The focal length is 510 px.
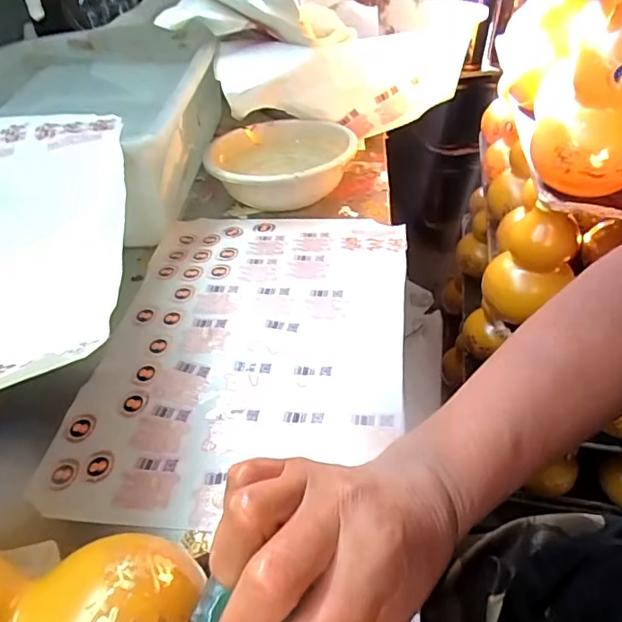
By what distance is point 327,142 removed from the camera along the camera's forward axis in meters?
0.70

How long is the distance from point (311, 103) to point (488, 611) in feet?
1.97

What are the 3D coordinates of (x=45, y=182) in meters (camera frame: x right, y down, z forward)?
(-0.246, -0.118, 0.471)

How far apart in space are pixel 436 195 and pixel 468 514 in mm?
1325

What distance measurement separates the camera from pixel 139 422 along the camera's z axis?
423 mm

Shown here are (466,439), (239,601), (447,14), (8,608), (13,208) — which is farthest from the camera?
(447,14)

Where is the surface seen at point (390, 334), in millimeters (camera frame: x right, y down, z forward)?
(72, 22, 460)

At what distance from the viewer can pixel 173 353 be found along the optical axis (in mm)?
469

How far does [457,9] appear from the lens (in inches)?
30.28

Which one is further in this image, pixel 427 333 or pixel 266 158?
pixel 427 333

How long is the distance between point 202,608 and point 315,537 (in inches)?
2.41

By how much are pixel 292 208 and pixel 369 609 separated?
52.3 cm

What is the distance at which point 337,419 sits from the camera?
0.40 meters

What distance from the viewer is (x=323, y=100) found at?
2.213 ft

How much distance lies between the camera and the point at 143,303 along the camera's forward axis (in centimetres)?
51.8

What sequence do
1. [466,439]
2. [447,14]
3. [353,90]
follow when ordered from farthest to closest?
[447,14]
[353,90]
[466,439]

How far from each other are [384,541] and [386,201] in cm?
51.3

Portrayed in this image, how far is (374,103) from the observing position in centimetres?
68.4

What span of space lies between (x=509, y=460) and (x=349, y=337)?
0.756ft

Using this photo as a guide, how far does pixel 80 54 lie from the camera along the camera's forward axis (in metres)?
0.84

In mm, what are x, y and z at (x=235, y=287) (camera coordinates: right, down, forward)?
(-78, -25, 525)

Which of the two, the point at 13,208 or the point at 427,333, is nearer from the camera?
the point at 13,208

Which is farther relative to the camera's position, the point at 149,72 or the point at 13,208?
the point at 149,72
